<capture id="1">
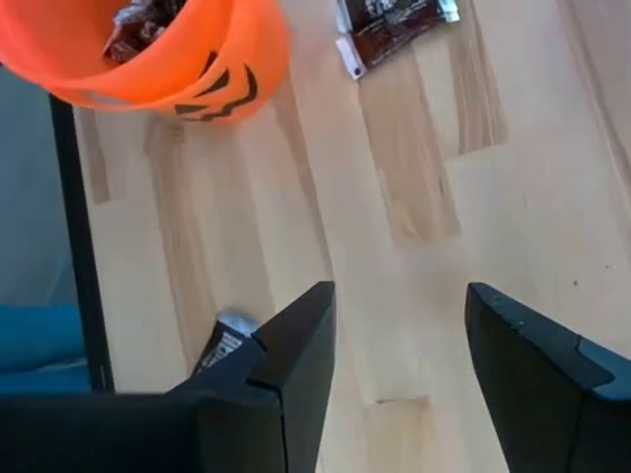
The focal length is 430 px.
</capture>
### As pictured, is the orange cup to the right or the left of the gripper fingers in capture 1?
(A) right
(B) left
(B)

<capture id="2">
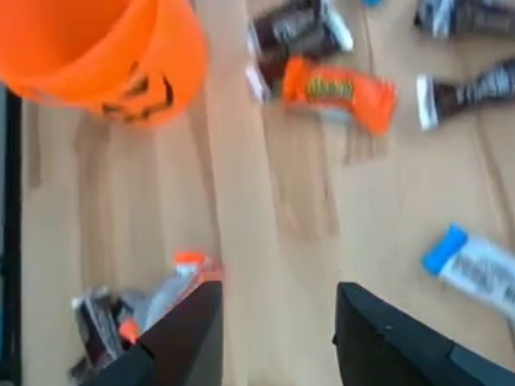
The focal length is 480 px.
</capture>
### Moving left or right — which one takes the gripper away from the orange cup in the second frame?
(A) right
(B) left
(A)

